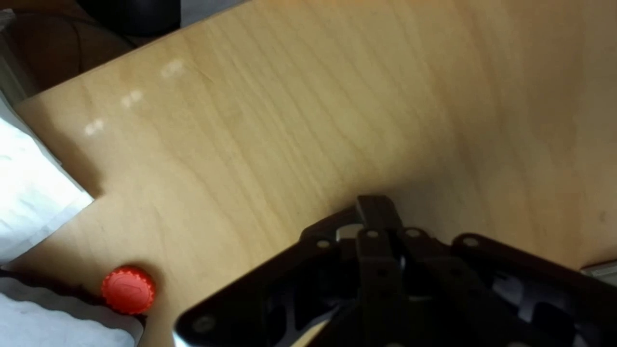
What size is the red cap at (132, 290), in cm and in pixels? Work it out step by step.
Physical size ≈ 3.3 cm
Edge pixels: (102, 281), (154, 298)
Size in pixels = sqrt((154 - 102)^2 + (298 - 281)^2) = 55 px
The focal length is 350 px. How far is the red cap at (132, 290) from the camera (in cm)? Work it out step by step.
Depth = focal length * physical size / size in pixels = 350 * 3.3 / 55 = 21.0 cm
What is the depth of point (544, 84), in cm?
17.5
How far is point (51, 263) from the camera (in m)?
0.218
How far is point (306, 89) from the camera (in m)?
0.180
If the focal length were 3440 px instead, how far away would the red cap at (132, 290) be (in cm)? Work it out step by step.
Depth = focal length * physical size / size in pixels = 3440 * 3.3 / 55 = 206.4 cm
